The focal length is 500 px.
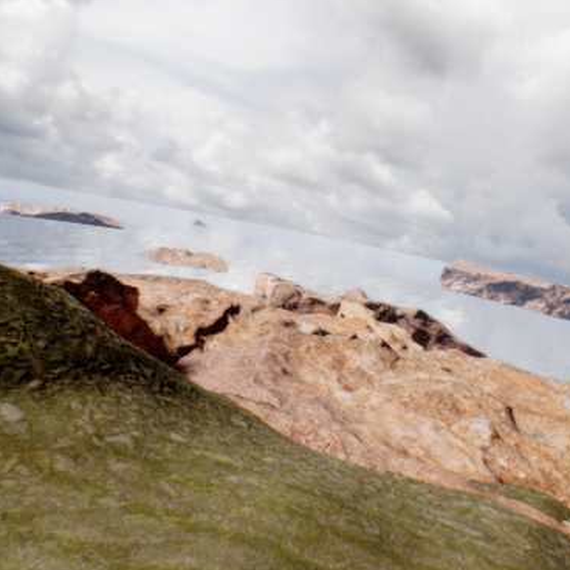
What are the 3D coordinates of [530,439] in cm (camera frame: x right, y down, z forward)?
(2197, 1366, 4315)

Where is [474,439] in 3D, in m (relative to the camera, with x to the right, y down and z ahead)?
(15.15, 12.10, 38.83)

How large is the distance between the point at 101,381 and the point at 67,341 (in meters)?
2.66

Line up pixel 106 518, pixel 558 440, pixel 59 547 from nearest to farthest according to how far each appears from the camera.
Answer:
pixel 59 547, pixel 106 518, pixel 558 440

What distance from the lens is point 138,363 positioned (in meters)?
28.9

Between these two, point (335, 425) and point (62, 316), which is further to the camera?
point (335, 425)

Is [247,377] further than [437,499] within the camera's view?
Yes

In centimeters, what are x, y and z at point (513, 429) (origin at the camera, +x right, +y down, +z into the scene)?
(2057, 1290, 4346)

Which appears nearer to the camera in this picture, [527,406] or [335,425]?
[335,425]

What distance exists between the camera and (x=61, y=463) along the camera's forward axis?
723 inches

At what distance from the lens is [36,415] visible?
20.3 metres

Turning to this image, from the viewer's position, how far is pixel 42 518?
14768mm

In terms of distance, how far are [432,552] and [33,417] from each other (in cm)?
1526

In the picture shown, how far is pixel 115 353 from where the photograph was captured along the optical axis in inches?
1095

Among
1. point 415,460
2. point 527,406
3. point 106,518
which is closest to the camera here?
point 106,518

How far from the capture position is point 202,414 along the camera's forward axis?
2957 cm

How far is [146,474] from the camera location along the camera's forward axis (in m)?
19.1

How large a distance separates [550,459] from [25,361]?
3938 cm

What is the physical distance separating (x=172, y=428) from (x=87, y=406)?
14.4 feet

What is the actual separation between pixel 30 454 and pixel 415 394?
36213 millimetres

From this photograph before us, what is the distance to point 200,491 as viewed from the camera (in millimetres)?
18627

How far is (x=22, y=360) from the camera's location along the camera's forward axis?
893 inches

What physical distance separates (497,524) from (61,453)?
749 inches
